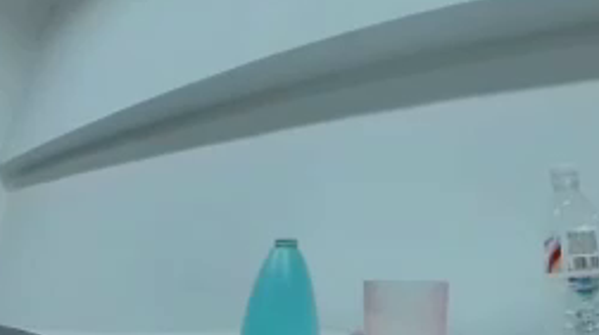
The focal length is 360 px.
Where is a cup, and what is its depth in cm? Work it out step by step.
Pixel: (407, 312)
Edges: (364, 318), (448, 318)
Size in pixels = 448 - 364 = 84 px
Real size: about 7.0 cm
Distance = focal length * real size / size in pixels = 360 * 7.0 / 84 = 30.0 cm
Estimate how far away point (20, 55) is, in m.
2.665
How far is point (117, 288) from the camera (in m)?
1.311
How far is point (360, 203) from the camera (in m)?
0.916
